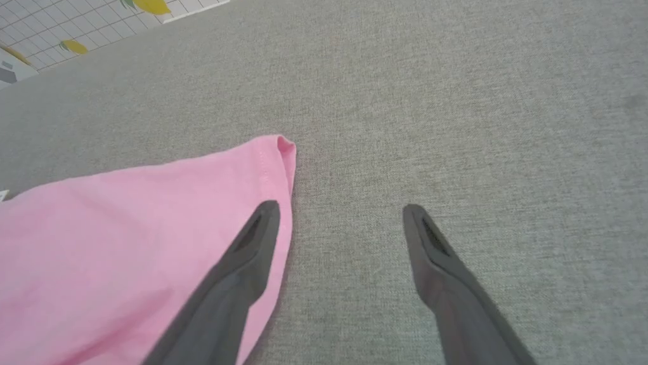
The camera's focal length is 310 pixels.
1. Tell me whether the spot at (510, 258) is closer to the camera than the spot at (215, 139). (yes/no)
Yes.
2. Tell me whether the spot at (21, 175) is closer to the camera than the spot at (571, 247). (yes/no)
No.
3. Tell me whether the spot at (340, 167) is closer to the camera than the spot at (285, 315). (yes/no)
No.
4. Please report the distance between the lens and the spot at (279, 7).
28.4cm.
